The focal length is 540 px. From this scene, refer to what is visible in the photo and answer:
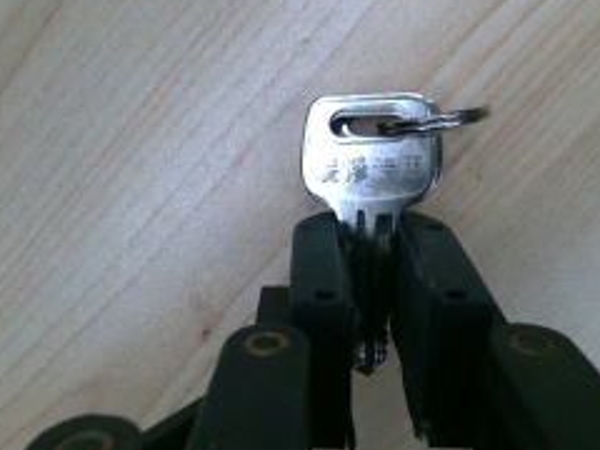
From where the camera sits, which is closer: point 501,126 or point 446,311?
point 446,311

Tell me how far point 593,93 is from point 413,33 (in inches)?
1.42

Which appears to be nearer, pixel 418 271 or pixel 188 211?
pixel 418 271

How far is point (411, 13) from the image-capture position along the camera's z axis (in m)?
0.10

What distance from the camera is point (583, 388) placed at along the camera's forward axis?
0.06 metres

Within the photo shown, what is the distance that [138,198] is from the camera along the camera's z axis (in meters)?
0.11

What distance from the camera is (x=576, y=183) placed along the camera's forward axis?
10.3 centimetres

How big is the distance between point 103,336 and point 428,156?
0.255 feet

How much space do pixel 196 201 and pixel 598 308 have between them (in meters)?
0.08

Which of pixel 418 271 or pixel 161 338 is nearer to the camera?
pixel 418 271

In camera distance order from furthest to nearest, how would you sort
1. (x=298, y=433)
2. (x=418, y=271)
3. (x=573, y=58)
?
1. (x=573, y=58)
2. (x=418, y=271)
3. (x=298, y=433)

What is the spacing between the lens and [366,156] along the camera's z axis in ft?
0.29

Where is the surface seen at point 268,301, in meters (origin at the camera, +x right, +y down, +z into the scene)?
(-0.005, 0.012, 0.087)

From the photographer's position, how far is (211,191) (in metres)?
0.11

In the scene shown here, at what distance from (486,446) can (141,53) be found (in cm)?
9.4

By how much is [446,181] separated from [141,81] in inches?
2.50

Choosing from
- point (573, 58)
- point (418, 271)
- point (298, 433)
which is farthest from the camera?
point (573, 58)

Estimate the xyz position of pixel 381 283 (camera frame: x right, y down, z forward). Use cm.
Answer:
(1.4, 1.0, 9.1)

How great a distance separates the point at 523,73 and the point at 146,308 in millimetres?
89

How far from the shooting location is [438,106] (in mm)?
103

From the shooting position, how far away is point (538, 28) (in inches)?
3.98

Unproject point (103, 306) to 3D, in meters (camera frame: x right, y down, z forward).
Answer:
(-0.042, 0.017, 0.116)

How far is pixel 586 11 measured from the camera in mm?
100
